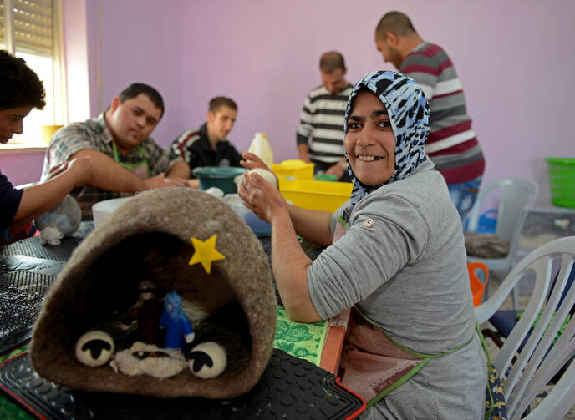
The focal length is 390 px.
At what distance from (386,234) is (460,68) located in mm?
3159

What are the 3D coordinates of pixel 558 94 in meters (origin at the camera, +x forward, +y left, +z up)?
(3.18, -2.20, 0.93)

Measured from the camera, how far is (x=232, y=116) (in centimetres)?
309

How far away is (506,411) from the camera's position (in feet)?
3.15

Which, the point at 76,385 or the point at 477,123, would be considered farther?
the point at 477,123

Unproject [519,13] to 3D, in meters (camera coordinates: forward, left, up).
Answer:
(3.14, -1.86, 1.57)

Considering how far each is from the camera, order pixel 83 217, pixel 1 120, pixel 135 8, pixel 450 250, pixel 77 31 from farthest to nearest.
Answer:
1. pixel 135 8
2. pixel 77 31
3. pixel 83 217
4. pixel 1 120
5. pixel 450 250

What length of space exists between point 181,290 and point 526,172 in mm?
3557

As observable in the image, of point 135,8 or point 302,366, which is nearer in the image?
point 302,366

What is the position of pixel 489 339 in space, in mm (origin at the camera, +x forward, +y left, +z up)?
(2396, -1233, -791)

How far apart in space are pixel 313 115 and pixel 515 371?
2675 mm

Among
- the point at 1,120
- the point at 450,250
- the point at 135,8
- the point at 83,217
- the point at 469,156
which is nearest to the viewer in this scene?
the point at 450,250

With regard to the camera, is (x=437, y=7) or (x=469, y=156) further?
(x=437, y=7)

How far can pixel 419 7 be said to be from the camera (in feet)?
11.1

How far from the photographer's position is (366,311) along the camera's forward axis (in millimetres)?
874

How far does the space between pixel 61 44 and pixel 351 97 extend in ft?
9.56

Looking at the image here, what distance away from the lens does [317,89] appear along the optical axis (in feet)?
10.9

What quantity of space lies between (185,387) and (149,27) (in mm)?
3851

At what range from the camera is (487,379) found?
0.95m

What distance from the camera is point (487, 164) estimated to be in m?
3.44

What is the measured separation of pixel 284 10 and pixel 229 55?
28.4 inches

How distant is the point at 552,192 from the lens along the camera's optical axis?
122 inches

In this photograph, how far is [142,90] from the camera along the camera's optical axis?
1.95 metres
